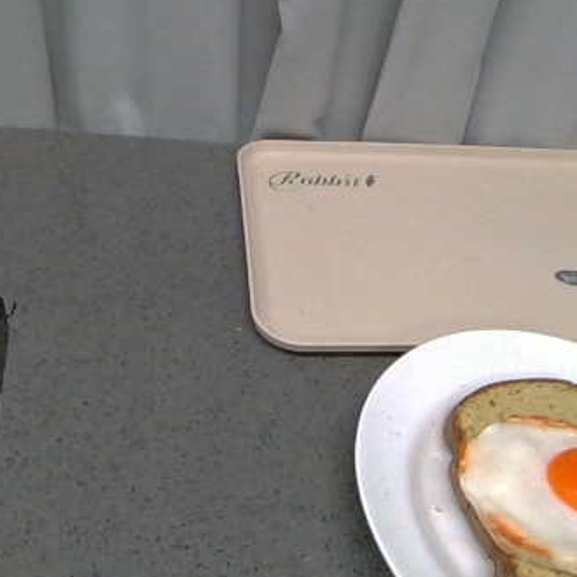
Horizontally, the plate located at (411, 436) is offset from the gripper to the right.
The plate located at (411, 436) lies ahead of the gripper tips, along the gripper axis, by 19.3 centimetres.
